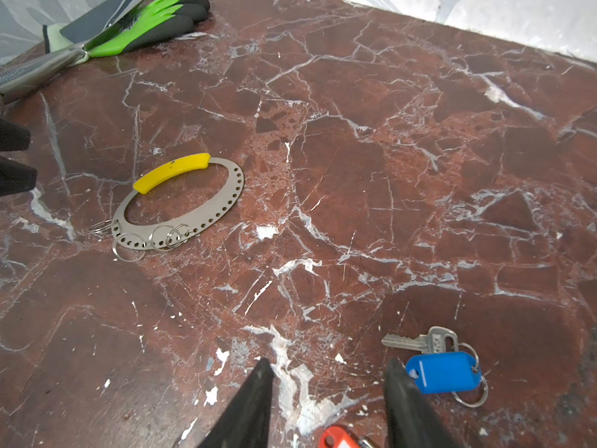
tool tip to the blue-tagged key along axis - 4.9 cm.
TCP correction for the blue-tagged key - Right by 8.0 cm, down by 7.3 cm.
